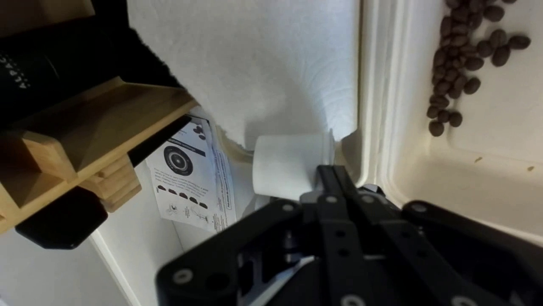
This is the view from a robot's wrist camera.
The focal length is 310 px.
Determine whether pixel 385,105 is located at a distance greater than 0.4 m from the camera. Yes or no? No.
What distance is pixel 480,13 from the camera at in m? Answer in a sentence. The camera is separated from pixel 480,13 by 0.182 m.
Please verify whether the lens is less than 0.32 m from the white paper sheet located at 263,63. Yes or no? Yes.
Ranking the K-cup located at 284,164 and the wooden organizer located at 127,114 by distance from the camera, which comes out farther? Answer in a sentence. Checking the K-cup located at 284,164 against the wooden organizer located at 127,114, the farther from the camera turns out to be the wooden organizer.
